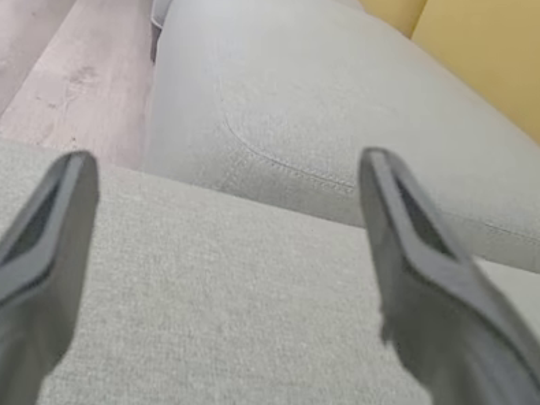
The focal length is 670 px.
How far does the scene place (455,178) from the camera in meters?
0.730

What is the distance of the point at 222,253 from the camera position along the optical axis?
369 millimetres

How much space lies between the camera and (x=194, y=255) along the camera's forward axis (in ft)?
1.163

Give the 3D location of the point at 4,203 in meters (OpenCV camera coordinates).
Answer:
(-0.136, 0.000, 0.335)

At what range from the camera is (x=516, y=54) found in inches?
49.57

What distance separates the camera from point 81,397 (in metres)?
0.244

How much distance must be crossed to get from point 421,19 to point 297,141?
113.6 centimetres

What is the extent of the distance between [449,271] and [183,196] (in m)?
0.359

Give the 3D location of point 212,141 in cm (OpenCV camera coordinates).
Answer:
(-6.0, -6.3, 68.5)

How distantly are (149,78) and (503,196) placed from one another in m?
1.150

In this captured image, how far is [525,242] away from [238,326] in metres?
0.487

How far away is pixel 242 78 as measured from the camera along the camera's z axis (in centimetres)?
79.3

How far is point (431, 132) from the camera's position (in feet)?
2.633

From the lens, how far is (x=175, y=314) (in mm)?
302

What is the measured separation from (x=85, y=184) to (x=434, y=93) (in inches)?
38.43

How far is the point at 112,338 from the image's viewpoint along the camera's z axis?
0.275m

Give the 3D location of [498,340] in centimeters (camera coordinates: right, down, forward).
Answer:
(2.4, 1.4, 7.5)

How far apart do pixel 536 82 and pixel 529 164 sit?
1.214 ft
